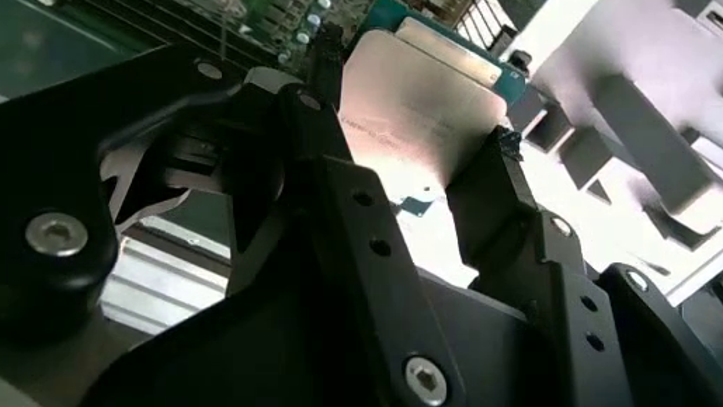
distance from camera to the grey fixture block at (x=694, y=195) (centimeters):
29.4
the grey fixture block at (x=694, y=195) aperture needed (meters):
0.030
